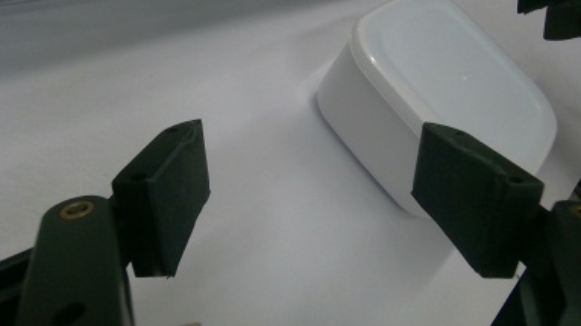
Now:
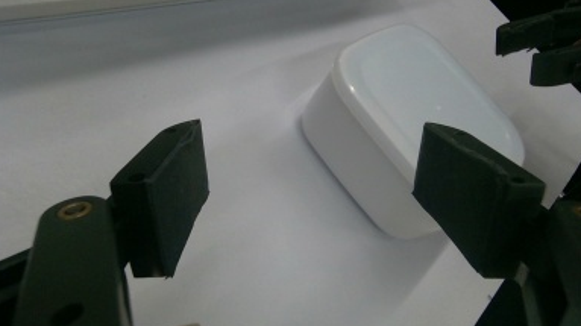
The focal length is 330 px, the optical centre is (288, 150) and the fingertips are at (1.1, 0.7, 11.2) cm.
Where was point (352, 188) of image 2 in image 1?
[372, 167]
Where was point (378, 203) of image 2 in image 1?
[400, 182]
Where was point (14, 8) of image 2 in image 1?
out of view
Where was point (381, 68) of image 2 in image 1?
[402, 37]
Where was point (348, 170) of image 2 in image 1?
[367, 148]
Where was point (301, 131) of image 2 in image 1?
[316, 108]
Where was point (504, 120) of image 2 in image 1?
[535, 85]
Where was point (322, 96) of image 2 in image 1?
[338, 70]
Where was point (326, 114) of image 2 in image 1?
[345, 88]
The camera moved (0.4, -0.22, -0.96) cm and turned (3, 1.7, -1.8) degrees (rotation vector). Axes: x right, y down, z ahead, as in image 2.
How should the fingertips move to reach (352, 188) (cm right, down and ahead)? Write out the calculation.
In image 1: (372, 167)
Lens distortion: small
Without the rotation = (372, 167) rotated by (-3, -1.7, 1.8) degrees = (361, 187)
Disparity in x = 361 − 352 = 9 px, too small to triangulate
Estimated depth ≈ 21.3 cm
Right of the camera = (x − centre x) × depth ÷ focal length = (352 − 288) × 21.3 ÷ 330 = 4.1 cm
Down from the camera = (y − centre y) × depth ÷ focal length = (188 − 150) × 21.3 ÷ 330 = 2.5 cm
From the fingertips = (right, down, depth) − fingertips = (4.1, 2.5, 21.3) − (1.1, 0.7, 11.2) = (3.0, 1.8, 10.1) cm
Would the fingertips close on that exact spot? no
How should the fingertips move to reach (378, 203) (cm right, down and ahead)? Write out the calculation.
In image 1: (400, 182)
Lens distortion: small
Without the rotation = (400, 182) rotated by (-3, -1.7, 1.8) degrees = (389, 203)
Disparity in x = 389 − 378 = 11 px
Pixels from centre = 389 − 288 = 101 px
Depth = (focal length × move right − pixels from centre × move ahead) ÷ disparity = (330 × 0.4 − 101 × (-0.96)) ÷ 11 = (132 − (-96.96)) ÷ 11 = 228.96 ÷ 11 = 20.8 cm
Right of the camera = (x − centre x) × depth ÷ focal length = (378 − 288) × 20.8 ÷ 330 = 5.7 cm
Down from the camera = (y − centre y) × depth ÷ focal length = (203 − 150) × 20.8 ÷ 330 = 3.3 cm
From the fingertips = (right, down, depth) − fingertips = (5.7, 3.3, 20.8) − (1.1, 0.7, 11.2) = (4.6, 2.6, 9.6) cm
Would the fingertips close on that exact spot? no
